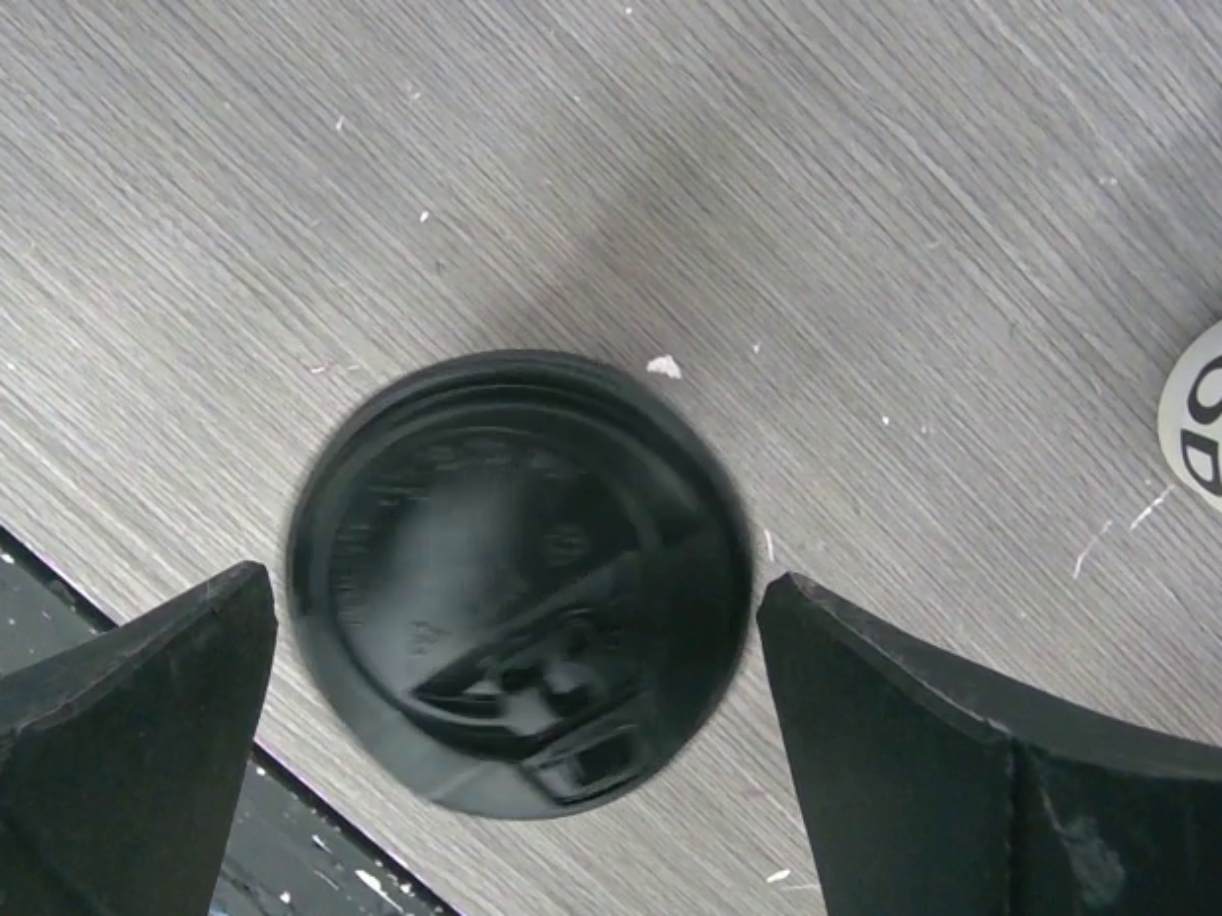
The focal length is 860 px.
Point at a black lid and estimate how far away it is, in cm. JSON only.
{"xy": [522, 561], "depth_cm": 14.5}
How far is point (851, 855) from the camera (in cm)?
10.8
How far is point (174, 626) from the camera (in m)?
0.11
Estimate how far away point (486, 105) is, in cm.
23.9
